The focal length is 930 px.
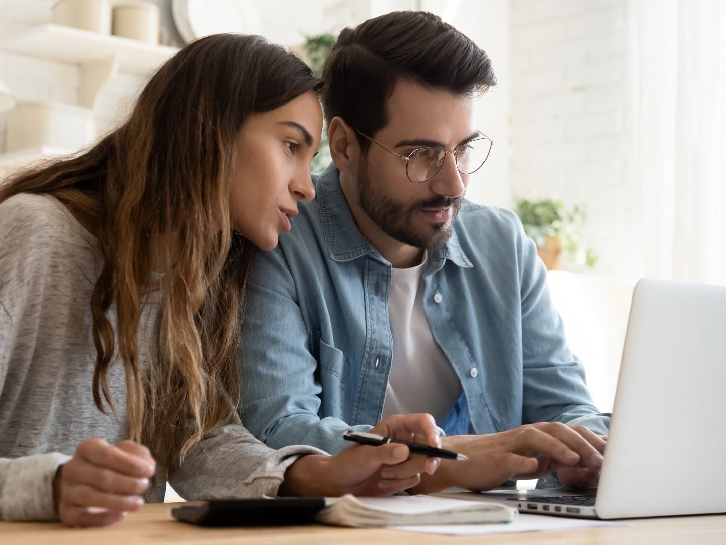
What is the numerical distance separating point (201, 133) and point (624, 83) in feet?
8.53

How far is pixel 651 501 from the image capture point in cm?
98

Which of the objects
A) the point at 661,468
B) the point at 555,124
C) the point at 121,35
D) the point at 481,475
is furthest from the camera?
the point at 555,124

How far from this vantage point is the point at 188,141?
48.5 inches

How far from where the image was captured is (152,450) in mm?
1251

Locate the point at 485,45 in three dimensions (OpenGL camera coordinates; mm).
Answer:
(497, 924, -3806)

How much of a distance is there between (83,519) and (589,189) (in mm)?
3021

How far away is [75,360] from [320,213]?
593 mm

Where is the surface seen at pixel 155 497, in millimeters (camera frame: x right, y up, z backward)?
(-282, -305, -1265)

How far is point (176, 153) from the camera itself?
124cm

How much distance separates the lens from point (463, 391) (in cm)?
157

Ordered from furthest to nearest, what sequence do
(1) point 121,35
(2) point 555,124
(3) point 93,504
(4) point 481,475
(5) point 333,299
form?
(2) point 555,124 > (1) point 121,35 > (5) point 333,299 > (4) point 481,475 > (3) point 93,504

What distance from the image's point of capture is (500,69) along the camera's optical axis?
12.6ft

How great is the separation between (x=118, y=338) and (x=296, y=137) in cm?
38

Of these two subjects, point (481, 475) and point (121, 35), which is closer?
point (481, 475)

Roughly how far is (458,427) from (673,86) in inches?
81.8

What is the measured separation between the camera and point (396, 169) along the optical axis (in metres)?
1.60

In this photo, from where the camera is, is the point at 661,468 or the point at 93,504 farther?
the point at 661,468

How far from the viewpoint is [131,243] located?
1.13 m

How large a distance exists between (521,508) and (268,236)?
527mm

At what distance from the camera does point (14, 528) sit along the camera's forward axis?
31.7 inches

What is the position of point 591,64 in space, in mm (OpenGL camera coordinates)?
(878, 797, -3593)

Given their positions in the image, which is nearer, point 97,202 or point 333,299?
point 97,202
